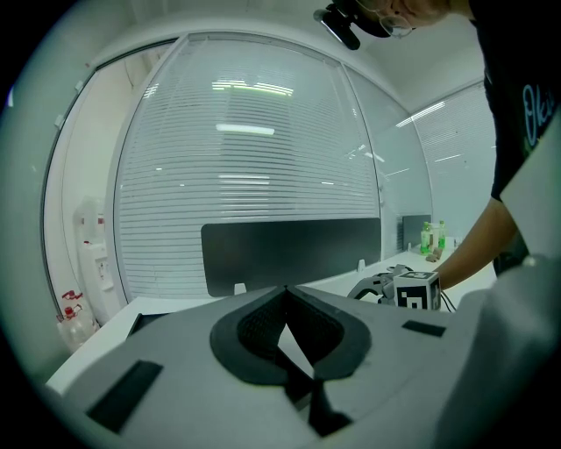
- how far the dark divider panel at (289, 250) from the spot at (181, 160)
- 491 mm
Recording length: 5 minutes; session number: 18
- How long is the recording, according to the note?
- 5 minutes
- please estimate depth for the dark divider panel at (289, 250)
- 447 mm
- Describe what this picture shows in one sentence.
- A wide-angle view past a dark gripper shows a white desk with a dark divider, glass walls with blinds, and a person in a dark shirt leaning in on the right.
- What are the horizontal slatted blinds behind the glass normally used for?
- Blocking light and giving privacy
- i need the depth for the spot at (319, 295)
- 88 mm
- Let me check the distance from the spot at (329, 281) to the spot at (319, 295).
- 475 mm
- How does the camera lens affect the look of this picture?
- It gives a wide fisheye view with curved lines and dark corners.
